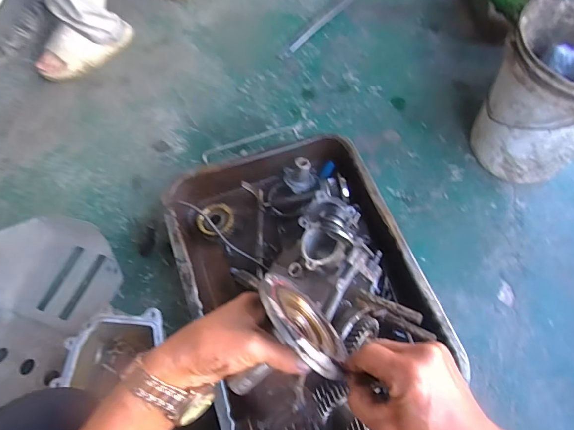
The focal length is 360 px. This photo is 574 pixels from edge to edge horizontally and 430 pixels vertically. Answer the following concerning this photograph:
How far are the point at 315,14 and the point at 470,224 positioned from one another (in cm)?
82.1

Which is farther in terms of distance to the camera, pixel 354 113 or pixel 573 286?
pixel 354 113

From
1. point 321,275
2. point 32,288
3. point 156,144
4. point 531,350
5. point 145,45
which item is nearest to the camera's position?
point 321,275

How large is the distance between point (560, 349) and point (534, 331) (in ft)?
0.206

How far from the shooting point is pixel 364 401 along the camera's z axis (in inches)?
10.50

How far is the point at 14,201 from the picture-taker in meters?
0.940

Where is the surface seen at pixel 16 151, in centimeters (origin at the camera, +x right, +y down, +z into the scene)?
(-66.7, -15.2, 99.7)

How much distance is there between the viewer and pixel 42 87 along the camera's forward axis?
1.117 meters

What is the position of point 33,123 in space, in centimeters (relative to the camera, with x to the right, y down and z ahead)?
(-65.7, -23.4, 105.2)

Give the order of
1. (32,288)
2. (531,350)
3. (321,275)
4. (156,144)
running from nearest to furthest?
(321,275), (531,350), (32,288), (156,144)

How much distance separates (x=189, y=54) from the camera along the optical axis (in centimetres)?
114.1

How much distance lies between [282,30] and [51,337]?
3.329 ft

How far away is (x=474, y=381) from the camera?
670mm

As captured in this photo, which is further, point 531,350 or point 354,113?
point 354,113

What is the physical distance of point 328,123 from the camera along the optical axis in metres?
0.983

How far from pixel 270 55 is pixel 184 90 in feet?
0.891

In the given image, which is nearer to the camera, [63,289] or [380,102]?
[63,289]

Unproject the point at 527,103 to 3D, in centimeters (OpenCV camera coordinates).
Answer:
(48.2, -22.2, 68.6)

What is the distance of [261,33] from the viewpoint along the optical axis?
1.158 metres

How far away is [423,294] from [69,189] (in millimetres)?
860

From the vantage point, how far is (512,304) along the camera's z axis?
0.730m

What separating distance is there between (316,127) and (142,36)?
1.988ft

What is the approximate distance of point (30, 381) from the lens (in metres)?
0.716
